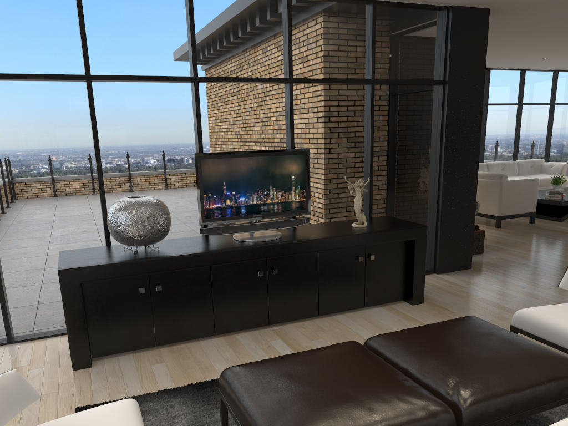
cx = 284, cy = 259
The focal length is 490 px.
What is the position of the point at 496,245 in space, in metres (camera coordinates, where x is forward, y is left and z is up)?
(6.72, -2.91, 0.20)

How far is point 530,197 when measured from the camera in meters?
7.96

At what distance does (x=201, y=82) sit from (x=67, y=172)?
1.32 meters

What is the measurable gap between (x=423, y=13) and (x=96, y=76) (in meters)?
3.15

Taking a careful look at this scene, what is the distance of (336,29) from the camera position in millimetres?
4470

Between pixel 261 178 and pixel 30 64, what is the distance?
190cm

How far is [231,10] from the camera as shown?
13.4 ft

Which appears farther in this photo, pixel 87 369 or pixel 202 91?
pixel 202 91

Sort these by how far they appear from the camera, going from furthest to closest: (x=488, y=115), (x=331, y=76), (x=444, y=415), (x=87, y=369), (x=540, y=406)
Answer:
(x=488, y=115) → (x=331, y=76) → (x=87, y=369) → (x=540, y=406) → (x=444, y=415)

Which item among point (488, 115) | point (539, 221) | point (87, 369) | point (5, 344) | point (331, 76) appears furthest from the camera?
point (488, 115)

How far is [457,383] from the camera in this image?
2.22 meters

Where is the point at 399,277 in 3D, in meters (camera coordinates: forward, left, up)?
(4.51, -1.06, -0.16)

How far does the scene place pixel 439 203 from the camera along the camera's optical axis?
17.4ft

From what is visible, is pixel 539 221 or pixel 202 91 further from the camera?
pixel 539 221

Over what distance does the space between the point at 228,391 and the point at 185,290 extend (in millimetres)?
1513

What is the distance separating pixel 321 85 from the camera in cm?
454

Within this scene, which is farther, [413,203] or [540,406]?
[413,203]

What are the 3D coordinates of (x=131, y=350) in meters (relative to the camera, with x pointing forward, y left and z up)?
(3.67, 1.14, -0.68)

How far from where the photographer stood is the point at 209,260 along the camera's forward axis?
12.0 ft

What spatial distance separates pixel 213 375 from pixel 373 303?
1.76m

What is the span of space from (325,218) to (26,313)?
2785 millimetres

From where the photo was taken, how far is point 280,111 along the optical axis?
14.6 ft

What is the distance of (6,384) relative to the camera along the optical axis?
6.44 feet
